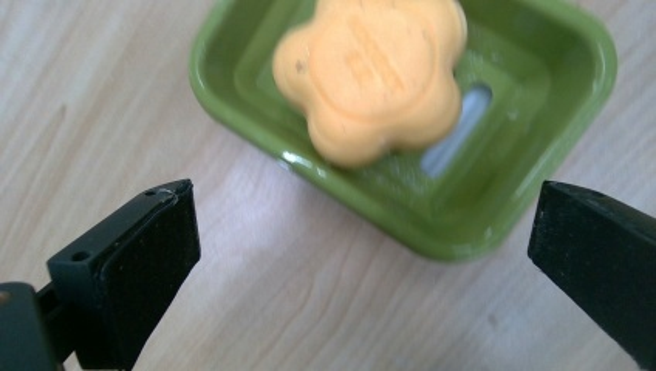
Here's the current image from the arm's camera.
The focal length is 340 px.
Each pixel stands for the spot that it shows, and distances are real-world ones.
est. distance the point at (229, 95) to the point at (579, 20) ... 12cm
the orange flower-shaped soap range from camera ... 10cm
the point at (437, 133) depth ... 10cm
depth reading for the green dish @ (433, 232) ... 12cm
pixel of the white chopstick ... no white chopstick in this image
